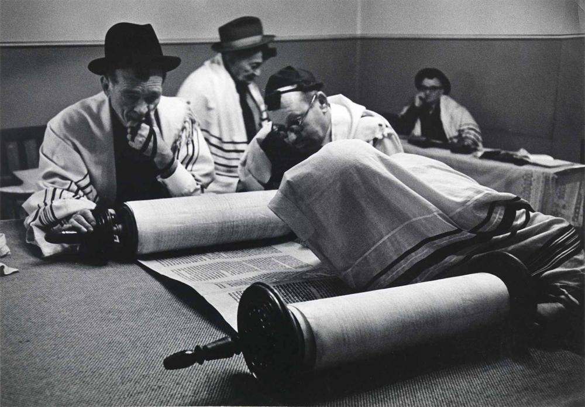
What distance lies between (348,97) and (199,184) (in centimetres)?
48

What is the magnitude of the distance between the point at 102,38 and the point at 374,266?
69 centimetres

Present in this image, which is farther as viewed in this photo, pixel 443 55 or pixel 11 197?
pixel 11 197

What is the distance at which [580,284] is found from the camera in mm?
834

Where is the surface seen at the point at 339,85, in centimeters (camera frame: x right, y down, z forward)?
(9, -22, 110)

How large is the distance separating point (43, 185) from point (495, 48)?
92 cm

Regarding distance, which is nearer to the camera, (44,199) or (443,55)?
(443,55)

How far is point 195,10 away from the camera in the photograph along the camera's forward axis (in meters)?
1.16

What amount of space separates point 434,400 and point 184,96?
0.92 m

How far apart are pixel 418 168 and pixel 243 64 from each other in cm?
55

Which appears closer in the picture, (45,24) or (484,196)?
(484,196)

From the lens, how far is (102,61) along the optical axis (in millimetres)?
1204

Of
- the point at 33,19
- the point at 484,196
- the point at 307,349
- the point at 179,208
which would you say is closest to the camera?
the point at 307,349

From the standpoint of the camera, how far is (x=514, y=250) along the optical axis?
2.81 feet

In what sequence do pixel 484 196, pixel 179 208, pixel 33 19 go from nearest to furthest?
pixel 484 196 < pixel 33 19 < pixel 179 208

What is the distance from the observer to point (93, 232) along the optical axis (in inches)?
45.7

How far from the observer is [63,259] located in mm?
1180

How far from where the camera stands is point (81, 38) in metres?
1.13

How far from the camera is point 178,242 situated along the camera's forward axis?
3.92 ft

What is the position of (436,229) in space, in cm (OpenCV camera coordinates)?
(20, 4, 84)

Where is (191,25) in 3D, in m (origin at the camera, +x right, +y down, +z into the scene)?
(-0.20, -0.36, 1.20)

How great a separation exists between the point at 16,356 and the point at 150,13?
2.22 feet

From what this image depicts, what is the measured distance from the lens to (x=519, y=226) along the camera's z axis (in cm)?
85
